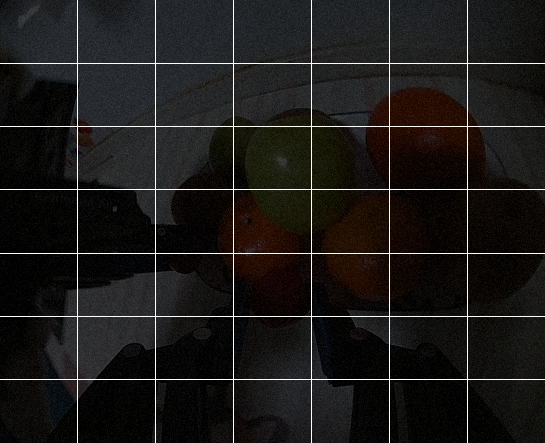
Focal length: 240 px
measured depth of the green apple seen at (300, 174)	10 centimeters
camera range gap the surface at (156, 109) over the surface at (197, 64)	8 centimeters
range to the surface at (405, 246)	10 centimeters
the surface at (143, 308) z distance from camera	23 centimeters
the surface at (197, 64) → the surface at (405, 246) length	32 centimeters
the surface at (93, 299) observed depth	29 centimeters
